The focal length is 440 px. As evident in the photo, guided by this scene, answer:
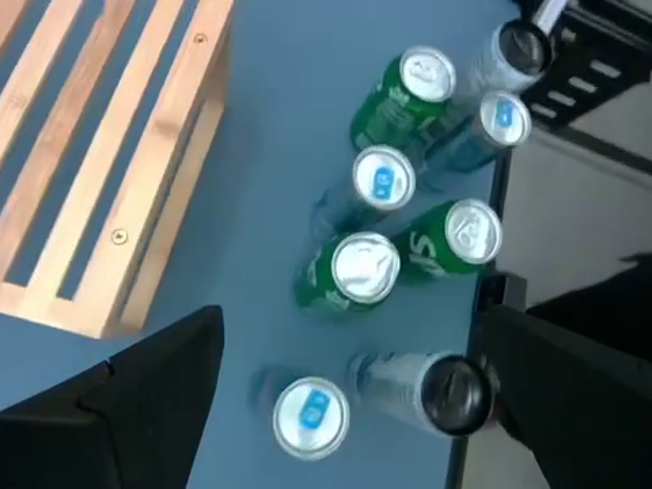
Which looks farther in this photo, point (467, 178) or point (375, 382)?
point (467, 178)

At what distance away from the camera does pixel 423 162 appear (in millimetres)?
476

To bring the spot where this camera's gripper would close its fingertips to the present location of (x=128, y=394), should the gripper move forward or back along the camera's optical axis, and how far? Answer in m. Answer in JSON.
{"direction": "back", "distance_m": 0.047}

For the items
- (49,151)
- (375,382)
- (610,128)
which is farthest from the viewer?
(610,128)

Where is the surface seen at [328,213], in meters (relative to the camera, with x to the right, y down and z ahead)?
(0.001, -0.029, 0.423)

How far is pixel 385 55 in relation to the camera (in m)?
0.551

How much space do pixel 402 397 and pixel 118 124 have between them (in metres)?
0.262

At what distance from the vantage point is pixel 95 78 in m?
0.265

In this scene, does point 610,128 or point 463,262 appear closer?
point 463,262

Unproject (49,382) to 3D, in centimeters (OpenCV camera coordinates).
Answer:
(-23.5, 11.7, 36.2)

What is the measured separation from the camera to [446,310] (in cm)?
49.7

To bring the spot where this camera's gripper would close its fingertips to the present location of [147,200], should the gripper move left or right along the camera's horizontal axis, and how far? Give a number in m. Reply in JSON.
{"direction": "left", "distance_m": 0.113}

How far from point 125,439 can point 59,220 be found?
0.221 meters

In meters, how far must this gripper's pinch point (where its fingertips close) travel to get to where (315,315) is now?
0.331

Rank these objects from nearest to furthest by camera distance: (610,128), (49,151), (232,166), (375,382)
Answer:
(49,151)
(375,382)
(232,166)
(610,128)

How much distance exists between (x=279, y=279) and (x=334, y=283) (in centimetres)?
12.9

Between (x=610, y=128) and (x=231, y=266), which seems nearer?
(x=231, y=266)

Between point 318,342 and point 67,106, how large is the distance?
0.981 ft

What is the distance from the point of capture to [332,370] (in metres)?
0.441

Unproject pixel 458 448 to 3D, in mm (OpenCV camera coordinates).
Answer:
(140, 217, 464)

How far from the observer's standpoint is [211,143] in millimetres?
452

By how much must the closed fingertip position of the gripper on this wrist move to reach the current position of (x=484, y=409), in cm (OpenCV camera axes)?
(10.3, 9.5, 19.8)

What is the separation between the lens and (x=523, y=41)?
1.306ft

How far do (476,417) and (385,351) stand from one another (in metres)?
0.164

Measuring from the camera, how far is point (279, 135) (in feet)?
1.594

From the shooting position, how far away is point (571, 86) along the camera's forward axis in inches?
28.50

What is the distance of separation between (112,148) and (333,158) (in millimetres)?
280
